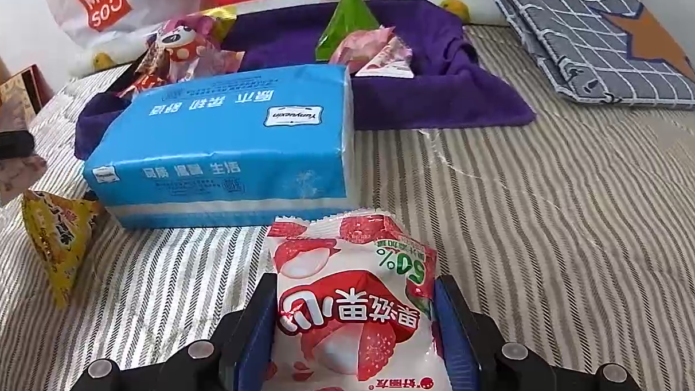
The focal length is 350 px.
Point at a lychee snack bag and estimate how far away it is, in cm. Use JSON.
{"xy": [355, 344], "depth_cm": 9.4}
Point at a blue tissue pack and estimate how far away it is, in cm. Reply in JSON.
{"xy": [247, 147], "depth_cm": 15.4}
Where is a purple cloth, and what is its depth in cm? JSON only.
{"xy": [451, 93], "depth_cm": 22.9}
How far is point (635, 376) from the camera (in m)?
0.113
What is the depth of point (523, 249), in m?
0.171
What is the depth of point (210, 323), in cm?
15.2
